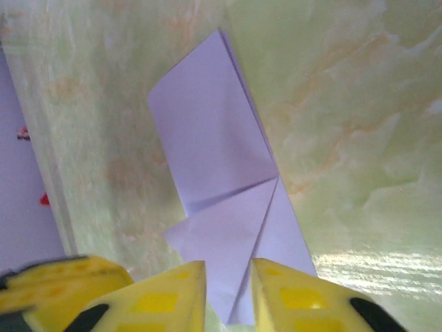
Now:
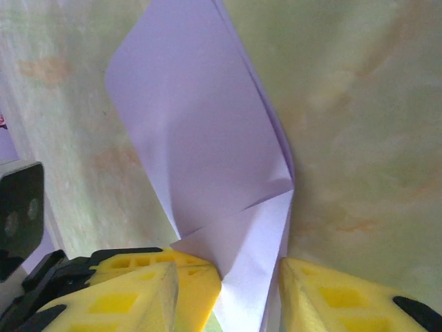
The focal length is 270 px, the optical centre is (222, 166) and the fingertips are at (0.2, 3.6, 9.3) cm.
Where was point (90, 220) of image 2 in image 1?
[109, 214]
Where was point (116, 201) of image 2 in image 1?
[137, 194]
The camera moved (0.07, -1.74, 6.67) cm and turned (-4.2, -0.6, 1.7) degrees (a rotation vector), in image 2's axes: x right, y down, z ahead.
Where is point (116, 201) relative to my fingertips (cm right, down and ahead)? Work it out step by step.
In image 1: (137, 194)
Lens distortion: small
Without the rotation = (137, 194) rotated by (4.2, 0.6, -1.7) degrees = (141, 176)
Disparity in x = 141 - 116 = 25 px
Pixels from centre = 141 - 222 = -81 px
Depth = (focal length × move right - pixels from centre × move ahead) / disparity = (270 × 0.07 - (-81) × 6.67) / 25 = (18.9 - (-540.27)) / 25 = 559.17 / 25 = 22.4 cm
Right of the camera = (x - centre x) × depth / focal length = (116 - 222) × 22.4 / 270 = -8.8 cm
Down from the camera = (y - centre y) × depth / focal length = (201 - 166) × 22.4 / 270 = 2.9 cm
Offset = (right, down, depth) - fingertips = (-8.8, 2.9, 22.4) - (0.2, 3.6, 9.3) = (-9.0, -0.7, 13.1) cm
Is that point where the fingertips would close? no
